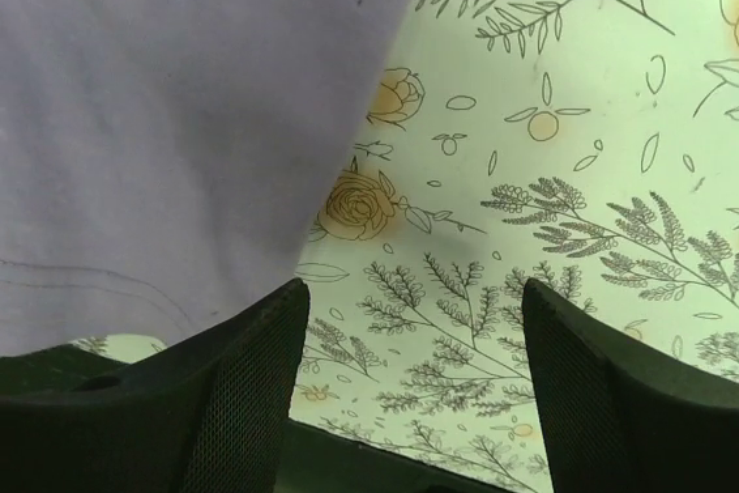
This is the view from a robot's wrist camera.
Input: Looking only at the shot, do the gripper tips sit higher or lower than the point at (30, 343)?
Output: higher
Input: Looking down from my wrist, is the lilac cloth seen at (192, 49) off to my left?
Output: yes
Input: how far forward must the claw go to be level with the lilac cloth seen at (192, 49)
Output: about 44 mm
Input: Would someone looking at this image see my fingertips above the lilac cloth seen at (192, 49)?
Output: no
